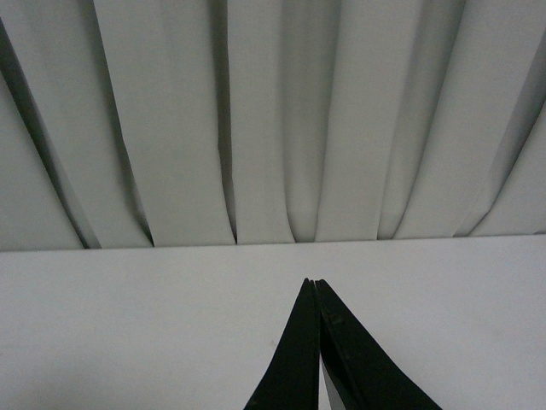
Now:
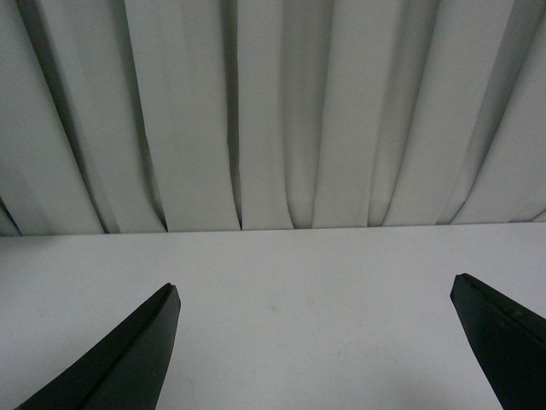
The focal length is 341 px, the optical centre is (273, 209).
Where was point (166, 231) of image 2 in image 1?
[152, 246]
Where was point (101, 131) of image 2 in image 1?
[70, 136]
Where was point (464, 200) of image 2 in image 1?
[486, 210]
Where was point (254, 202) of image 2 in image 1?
[250, 215]
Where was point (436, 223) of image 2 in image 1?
[454, 235]
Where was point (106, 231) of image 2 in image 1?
[85, 246]
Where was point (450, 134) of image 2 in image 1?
[476, 138]
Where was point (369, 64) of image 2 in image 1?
[386, 56]
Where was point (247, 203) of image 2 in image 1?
[242, 216]
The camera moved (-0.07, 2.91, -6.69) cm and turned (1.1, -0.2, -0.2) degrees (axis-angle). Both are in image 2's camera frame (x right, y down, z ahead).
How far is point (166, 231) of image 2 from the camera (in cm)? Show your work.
Match in image 1: (152, 246)
Lens distortion: small
With the camera's turn undone = (152, 246) rotated by (-1.1, 0.2, 0.2) degrees = (153, 252)
Disparity in y = 252 - 231 = 21 px
Pixels from centre = 252 - 209 = 43 px
Depth = (focal length * move down - pixels from centre * move ahead) / disparity = (341 * 2.91 - 43 * (-6.69)) / 21 = (992.31 - (-287.67)) / 21 = 1279.98 / 21 = 61.0 cm
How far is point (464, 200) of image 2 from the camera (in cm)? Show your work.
Match in image 1: (486, 210)
Lens distortion: small
With the camera's turn undone = (486, 210) rotated by (-1.1, 0.2, 0.2) degrees = (488, 217)
Disparity in x = 488 - 464 = 24 px
Pixels from centre = 488 - 273 = 215 px
Depth = (focal length * move right - pixels from centre * move ahead) / disparity = (341 * (-0.07) - 215 * (-6.69)) / 24 = (-23.87 - (-1438.35)) / 24 = 1414.48 / 24 = 58.9 cm
